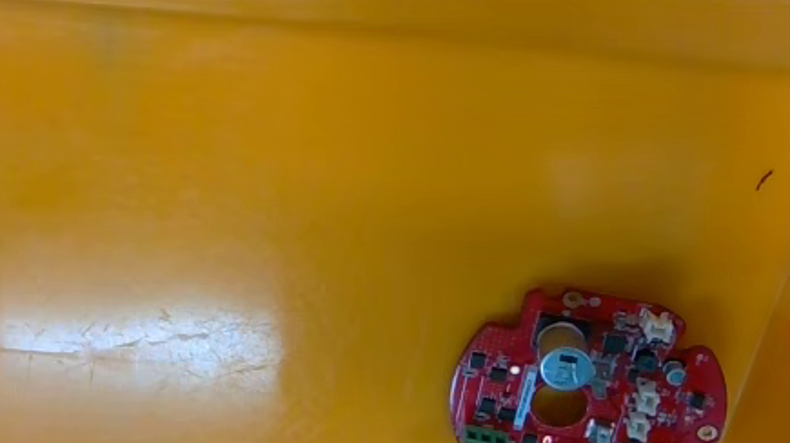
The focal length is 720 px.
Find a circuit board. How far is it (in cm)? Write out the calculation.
Location: (622, 396)
Edge pixels: (457, 369), (723, 427)
Size in the image = sqrt((723 - 457)^2 + (427 - 369)^2) = 272 px
Real size ≈ 9.1 cm
Depth = focal length * real size / size in the image = 720 * 9.1 / 272 = 24.1 cm
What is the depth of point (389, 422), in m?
0.261
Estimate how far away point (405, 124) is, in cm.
21.8
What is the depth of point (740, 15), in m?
0.141
